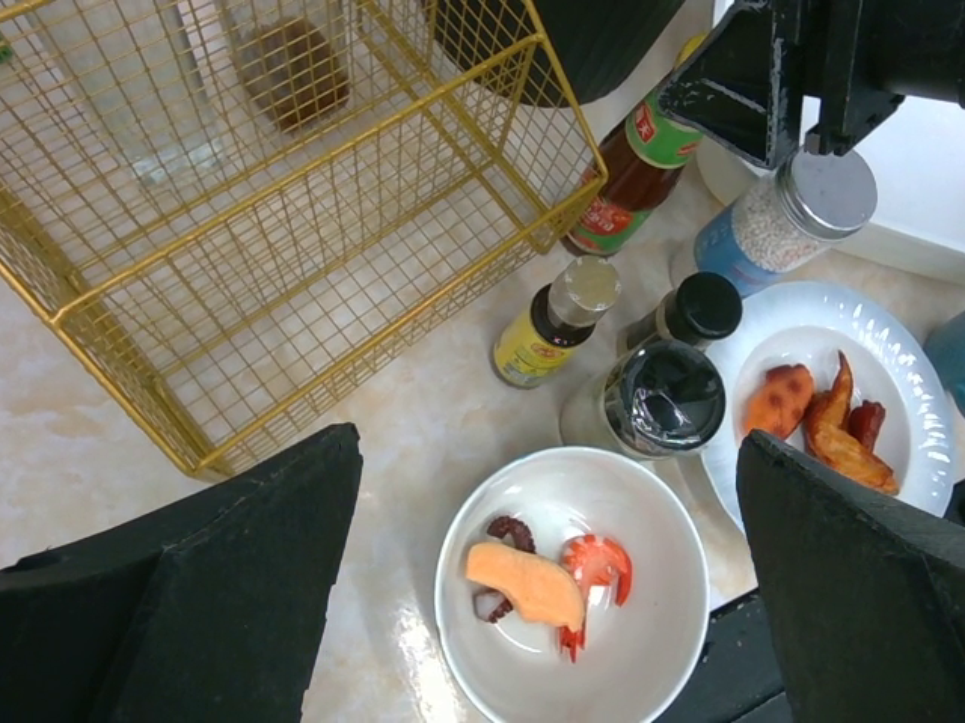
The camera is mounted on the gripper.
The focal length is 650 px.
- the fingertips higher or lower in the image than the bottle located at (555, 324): lower
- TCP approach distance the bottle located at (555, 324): 0.147 m
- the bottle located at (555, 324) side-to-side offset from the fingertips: 0.007 m right
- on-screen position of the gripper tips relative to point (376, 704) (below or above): above
